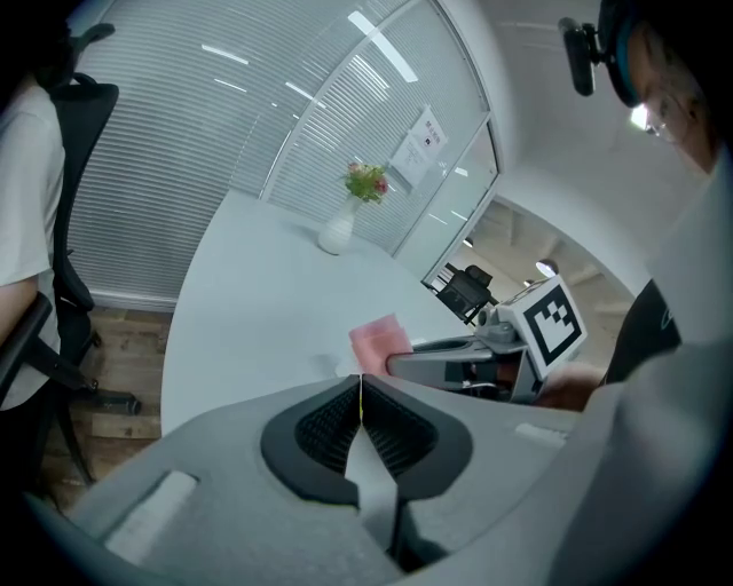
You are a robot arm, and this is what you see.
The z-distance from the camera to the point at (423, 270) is 82.2 inches.
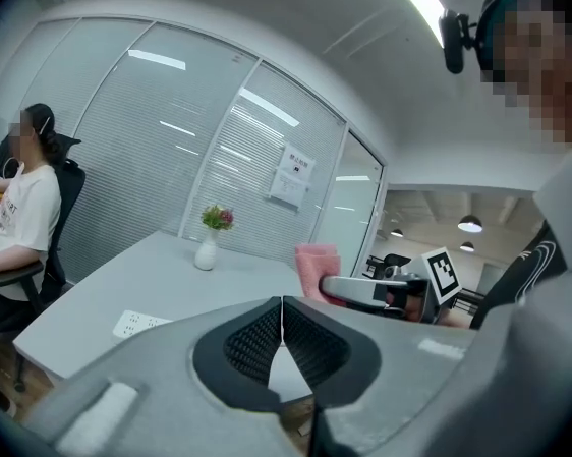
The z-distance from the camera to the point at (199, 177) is 38.3 inches.
